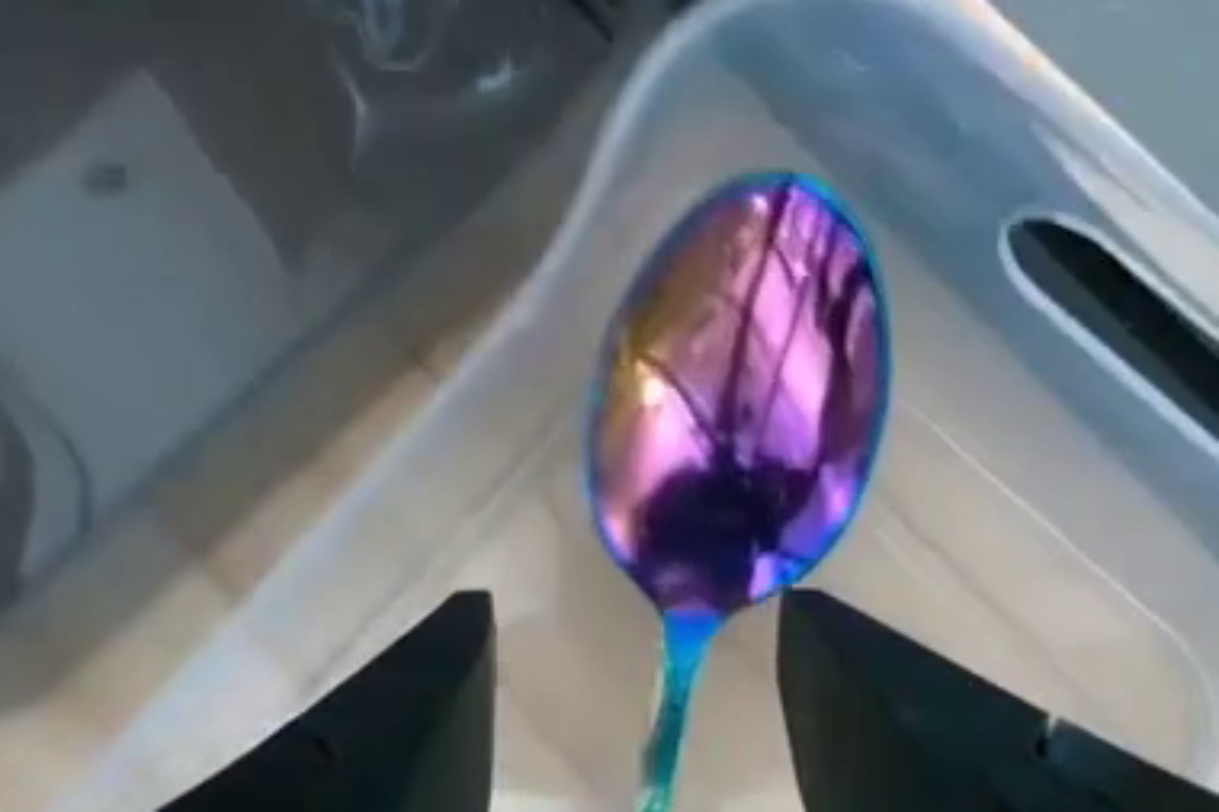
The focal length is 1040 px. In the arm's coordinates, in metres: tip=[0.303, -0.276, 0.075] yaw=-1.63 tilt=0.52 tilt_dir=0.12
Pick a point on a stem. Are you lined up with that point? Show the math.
Stem: pixel (684, 637)
Where the gripper would land: (652, 617)
Gap right in the picture ~ 0.005 m
Gap up in the picture ~ -0.003 m
Picture right, in the arm's axes = (cos(yaw), sin(yaw)) = (cos(-1.63), sin(-1.63)) = (-0.059, -0.998)
Picture up, in the arm's axes = (-sin(yaw), cos(yaw)) = (0.998, -0.059)
Move = gap right * picture right + gap up * picture up = 0.005 * (-0.059, -0.998) + (-0.003) * (0.998, -0.059) = (-0.003, -0.005) m
Goal = tip + move = (0.303, -0.276) + (-0.003, -0.005) = (0.300, -0.281) m
Length of the move = sqrt((-0.003)**2 + (-0.005)**2) = 0.006 m
Lined up (within 0.02 m)? 0.006 < 0.02, so yes
